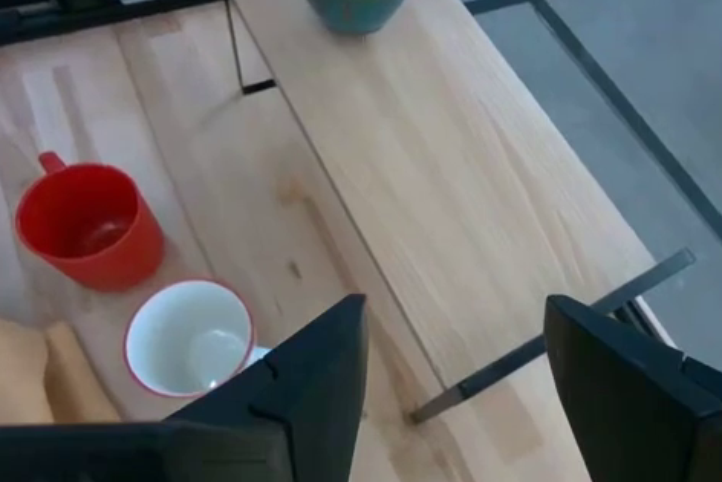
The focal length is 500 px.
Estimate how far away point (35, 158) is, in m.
0.469
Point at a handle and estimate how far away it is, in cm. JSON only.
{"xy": [52, 164], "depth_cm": 39.8}
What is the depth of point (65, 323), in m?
0.405
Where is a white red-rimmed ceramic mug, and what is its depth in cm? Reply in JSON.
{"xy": [188, 341], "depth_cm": 42.1}
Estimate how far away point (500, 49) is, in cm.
185.6
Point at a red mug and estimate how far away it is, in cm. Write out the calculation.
Location: (86, 225)
Opposite edges: (70, 278), (117, 170)
Size in the image = sqrt((117 - 70)^2 + (278 - 170)^2) = 118 px
Actual size: about 9.3 cm
Depth = focal length * actual size / size in the image = 500 * 9.3 / 118 = 39.4 cm
